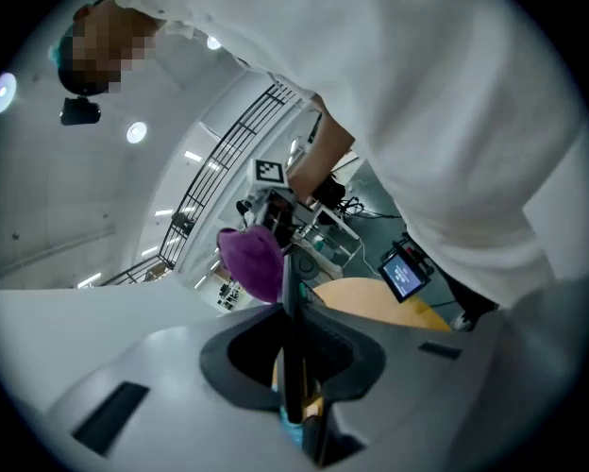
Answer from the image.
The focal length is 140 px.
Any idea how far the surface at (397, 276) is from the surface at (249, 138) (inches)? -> Somewhere around 185.6 in.
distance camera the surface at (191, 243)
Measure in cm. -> I'd estimate 376.6 cm.
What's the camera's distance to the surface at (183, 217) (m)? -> Close to 3.946 m.
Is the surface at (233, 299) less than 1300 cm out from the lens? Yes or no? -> yes
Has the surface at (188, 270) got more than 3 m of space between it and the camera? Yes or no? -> yes
